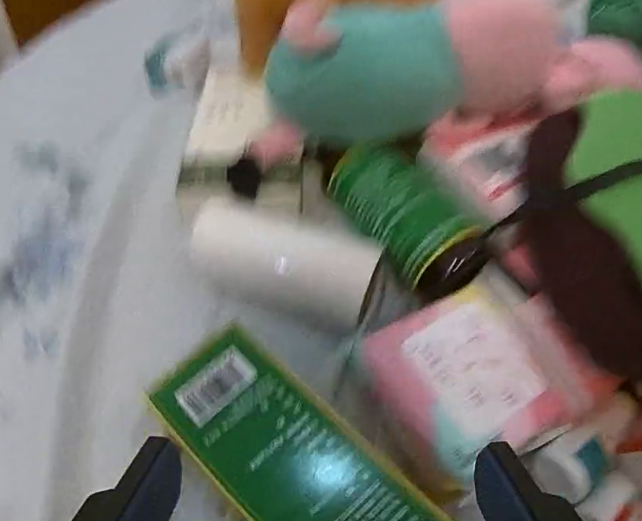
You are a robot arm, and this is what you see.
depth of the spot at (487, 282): 22.6 cm.
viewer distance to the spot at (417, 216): 24.3 cm.
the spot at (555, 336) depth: 20.0 cm.
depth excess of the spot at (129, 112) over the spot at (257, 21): 8.0 cm.
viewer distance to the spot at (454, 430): 18.4 cm.
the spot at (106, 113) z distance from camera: 37.3 cm.
